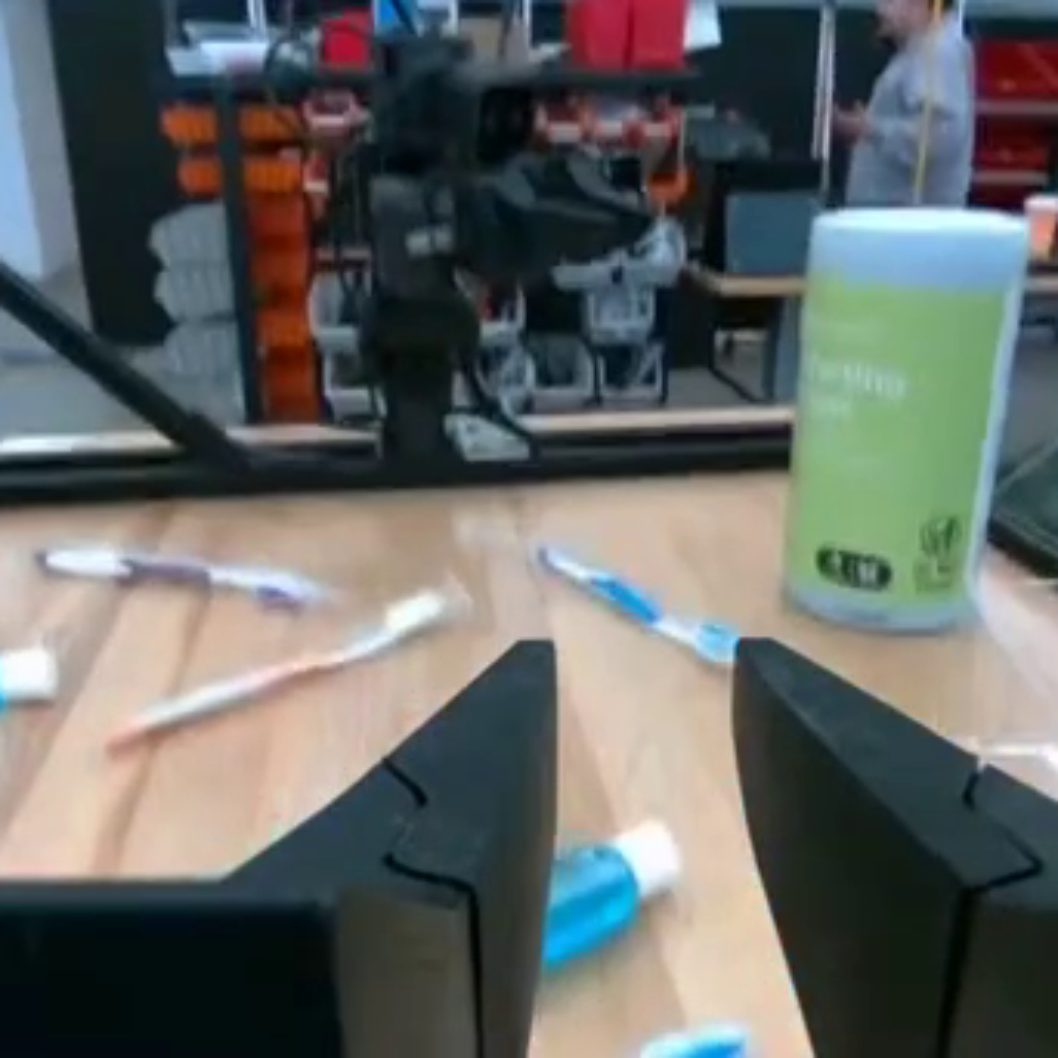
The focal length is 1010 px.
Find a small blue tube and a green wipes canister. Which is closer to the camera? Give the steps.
Small blue tube: at (607, 877), depth ≈ 33.8 cm
Green wipes canister: at (917, 270), depth ≈ 47.0 cm
Comparison: 33.8 < 47.0
Answer: small blue tube
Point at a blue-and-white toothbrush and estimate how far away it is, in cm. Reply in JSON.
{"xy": [703, 635], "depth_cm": 53.4}
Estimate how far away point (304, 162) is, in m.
2.632
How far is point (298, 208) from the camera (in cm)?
267.5
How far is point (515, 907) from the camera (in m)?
0.073
